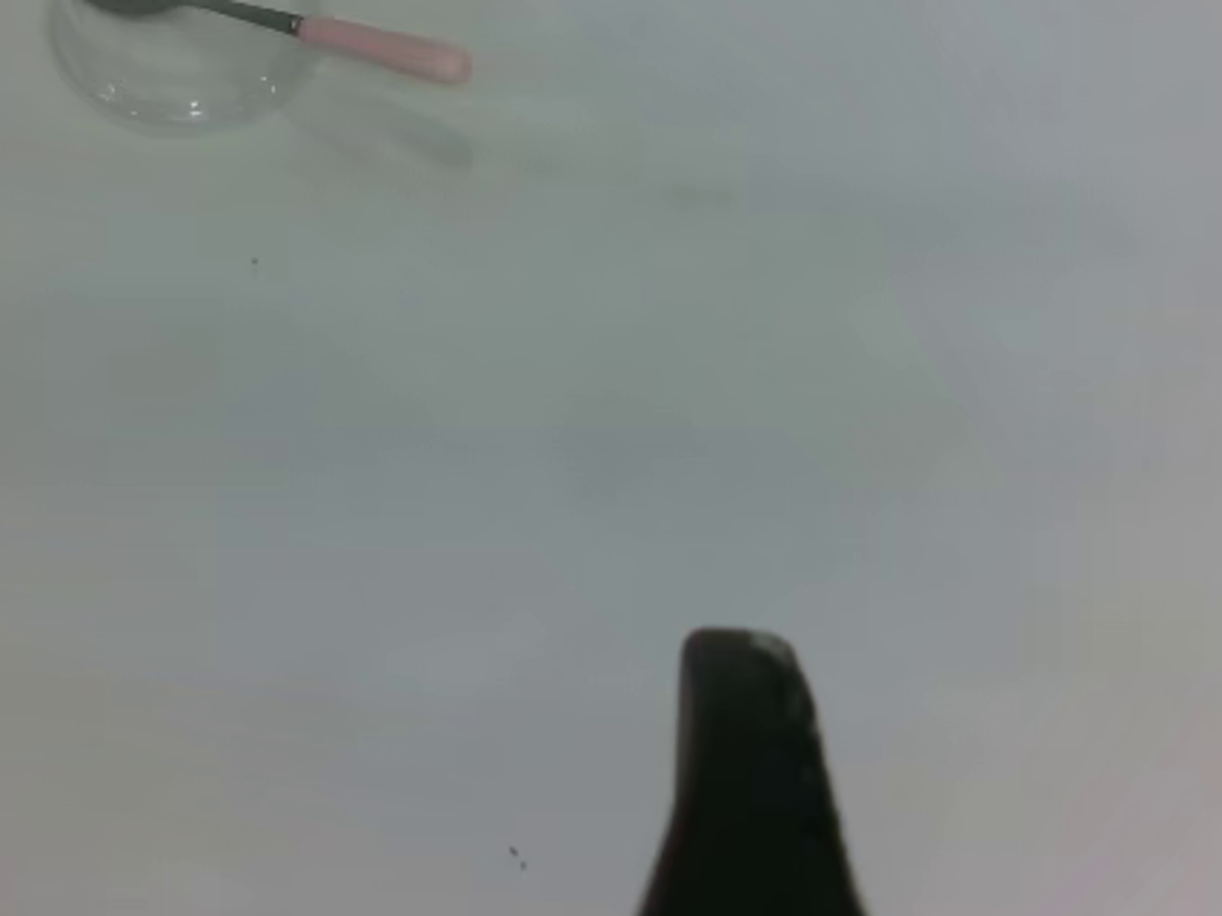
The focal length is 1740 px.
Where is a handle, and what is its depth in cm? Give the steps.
Pixel: (404, 52)
Edges: (299, 27), (468, 69)
Apparent size = √((468 - 299)² + (69 - 27)²) = 174 px
Actual size ≈ 5.6 cm
Distance = focal length · actual size / apparent size = 1740 · 5.6 / 174 = 56.0 cm
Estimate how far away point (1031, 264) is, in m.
0.53
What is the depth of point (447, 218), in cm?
52.9
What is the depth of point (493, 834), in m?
0.44
